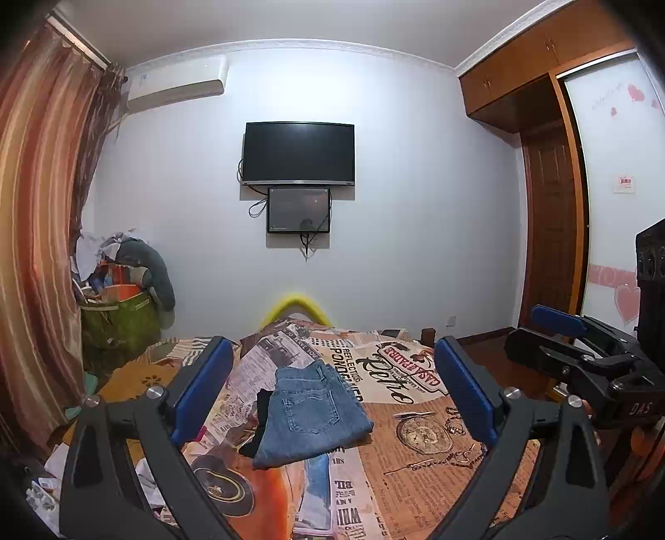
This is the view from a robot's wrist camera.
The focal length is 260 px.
**Question:** Which of these two is further from the camera: pixel (139, 341), pixel (342, 357)?
**Answer:** Pixel (139, 341)

**Question:** Measure pixel (521, 105) to pixel (124, 307), straight line.
**Answer:** 282.5 centimeters

**Question:** From where this photo was taken, how far away is pixel (128, 317)?
**Answer:** 110.4 centimeters

**Question:** Please report the distance between the lens and pixel (239, 238).
**Answer:** 154.2 centimeters

**Question:** distance from camera to pixel (442, 430)?
**Answer:** 43.9 centimeters

**Question:** how far is pixel (342, 357) from pixel (128, 317) in real life
**Answer:** 125.1 centimeters

